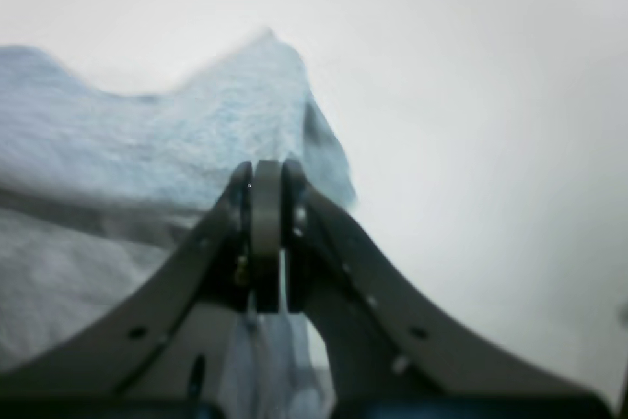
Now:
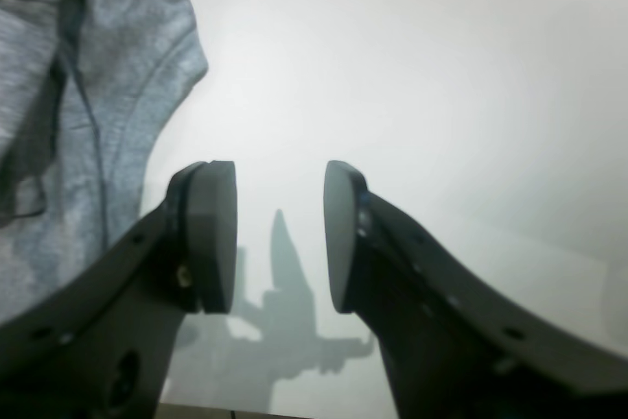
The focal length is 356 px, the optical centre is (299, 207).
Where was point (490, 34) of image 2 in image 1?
[451, 126]
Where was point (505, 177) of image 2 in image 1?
[474, 250]
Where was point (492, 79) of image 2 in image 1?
[456, 164]
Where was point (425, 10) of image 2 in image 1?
[391, 109]
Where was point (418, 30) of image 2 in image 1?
[385, 126]
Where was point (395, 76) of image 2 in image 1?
[367, 166]
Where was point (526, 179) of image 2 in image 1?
[495, 251]
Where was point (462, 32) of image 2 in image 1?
[425, 125]
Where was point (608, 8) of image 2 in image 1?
[556, 98]
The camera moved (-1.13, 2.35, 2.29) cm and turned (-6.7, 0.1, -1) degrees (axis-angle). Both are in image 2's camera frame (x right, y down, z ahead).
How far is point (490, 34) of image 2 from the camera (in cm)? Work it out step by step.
Same point in image 1: (451, 126)
Lens distortion: small
With the camera's turn undone = (451, 126) rotated by (6.7, -0.1, 1) degrees = (457, 84)
Shift in y = 84 - 34 = 50 px
Pixels from centre = 84 - 207 = -123 px
Depth = (focal length · move down - pixels from centre · move ahead) / shift = (356 · 2.35 - (-123) · 2.29) / 50 = (836.6 - (-281.67)) / 50 = 1118.27 / 50 = 22.4 cm
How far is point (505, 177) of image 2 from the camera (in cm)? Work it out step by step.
Same point in image 1: (474, 250)
Lens distortion: small
With the camera's turn undone = (474, 250) rotated by (6.7, -0.1, 1) degrees = (471, 211)
Shift in x = 471 - 505 = -34 px
Pixels from centre = 471 - 299 = 172 px
Depth = (focal length · move right - pixels from centre · move ahead) / shift = (356 · (-1.13) - 172 · 2.29) / (-34) = (-402.28 - 393.88) / (-34) = -796.16 / (-34) = 23.4 cm
